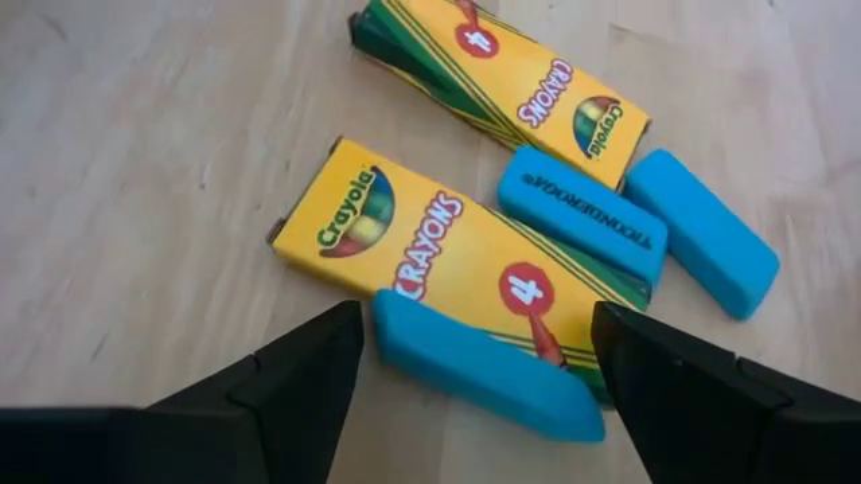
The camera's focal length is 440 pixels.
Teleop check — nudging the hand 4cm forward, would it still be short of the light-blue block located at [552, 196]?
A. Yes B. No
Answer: B
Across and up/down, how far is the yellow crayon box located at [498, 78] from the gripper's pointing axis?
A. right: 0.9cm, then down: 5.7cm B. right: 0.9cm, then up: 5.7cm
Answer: B
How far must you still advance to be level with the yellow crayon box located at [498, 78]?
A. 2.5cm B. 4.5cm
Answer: B
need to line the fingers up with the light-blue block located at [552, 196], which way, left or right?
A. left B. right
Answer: B
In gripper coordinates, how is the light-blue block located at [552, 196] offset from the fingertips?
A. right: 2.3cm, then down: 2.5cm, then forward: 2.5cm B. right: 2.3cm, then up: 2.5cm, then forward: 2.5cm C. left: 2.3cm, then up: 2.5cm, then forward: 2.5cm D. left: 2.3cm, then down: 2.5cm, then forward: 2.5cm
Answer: B
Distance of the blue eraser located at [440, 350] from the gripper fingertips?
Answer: 1.5cm
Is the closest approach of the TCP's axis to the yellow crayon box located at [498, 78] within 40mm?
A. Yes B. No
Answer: B
